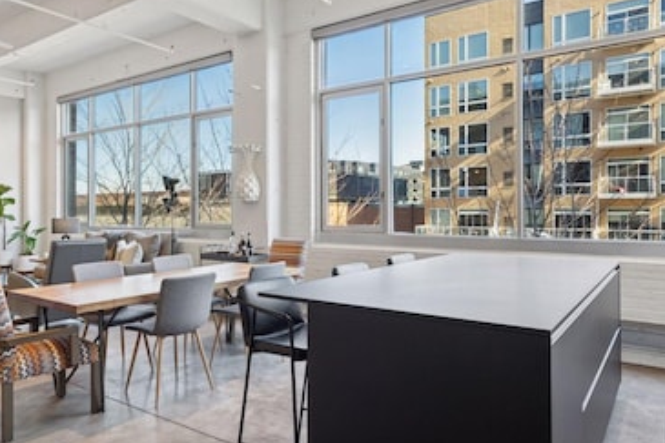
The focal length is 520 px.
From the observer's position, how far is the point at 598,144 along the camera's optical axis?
14.8ft

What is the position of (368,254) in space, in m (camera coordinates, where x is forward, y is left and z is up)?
(5.66, -0.40, -0.35)

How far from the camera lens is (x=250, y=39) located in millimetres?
6525

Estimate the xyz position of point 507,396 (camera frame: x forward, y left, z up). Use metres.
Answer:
(1.59, -0.53, -0.53)

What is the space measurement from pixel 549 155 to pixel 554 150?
7cm

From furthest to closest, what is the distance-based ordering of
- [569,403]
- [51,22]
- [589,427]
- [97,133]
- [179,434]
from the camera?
[97,133], [51,22], [179,434], [589,427], [569,403]

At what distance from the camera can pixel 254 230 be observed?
6.60 metres

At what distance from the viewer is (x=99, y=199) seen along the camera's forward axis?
9688 millimetres

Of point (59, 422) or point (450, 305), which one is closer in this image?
point (450, 305)

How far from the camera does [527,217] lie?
490cm

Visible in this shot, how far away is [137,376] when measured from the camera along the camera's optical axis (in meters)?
4.17

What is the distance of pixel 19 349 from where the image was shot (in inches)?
123

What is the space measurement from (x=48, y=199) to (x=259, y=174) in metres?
5.95

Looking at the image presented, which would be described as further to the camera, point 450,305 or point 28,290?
point 28,290

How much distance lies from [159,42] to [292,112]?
3.03 meters

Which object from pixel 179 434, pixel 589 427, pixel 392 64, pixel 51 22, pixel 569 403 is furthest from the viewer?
pixel 51 22

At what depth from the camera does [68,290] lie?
144 inches

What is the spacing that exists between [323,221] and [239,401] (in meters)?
3.16

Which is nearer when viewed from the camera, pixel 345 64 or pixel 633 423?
pixel 633 423

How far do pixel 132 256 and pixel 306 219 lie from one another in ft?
7.11

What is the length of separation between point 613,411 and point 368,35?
179 inches

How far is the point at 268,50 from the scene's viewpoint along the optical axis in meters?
6.35

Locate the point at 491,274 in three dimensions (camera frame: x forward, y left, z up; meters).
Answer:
(2.68, -0.82, -0.27)
